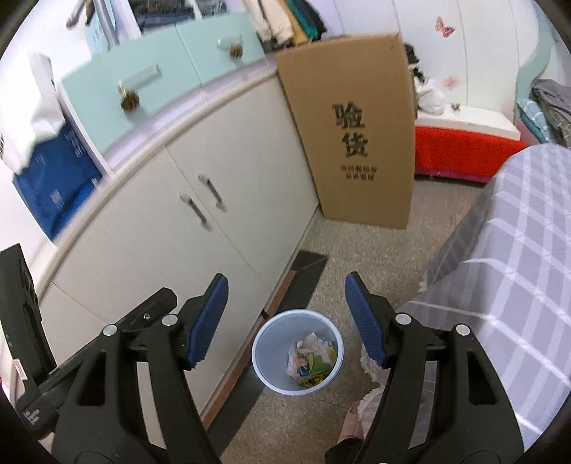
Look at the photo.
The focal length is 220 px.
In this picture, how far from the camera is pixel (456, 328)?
5.9 cm

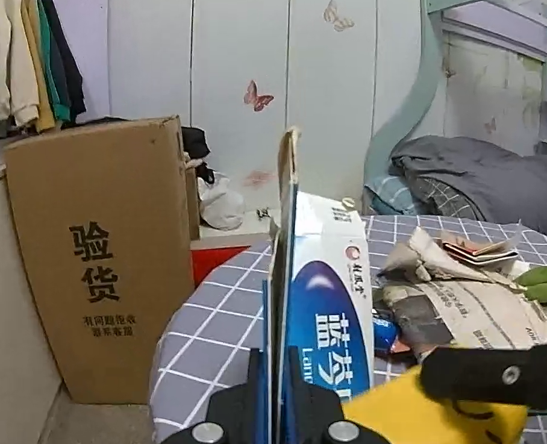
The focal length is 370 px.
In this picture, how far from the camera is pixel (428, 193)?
126.2 cm

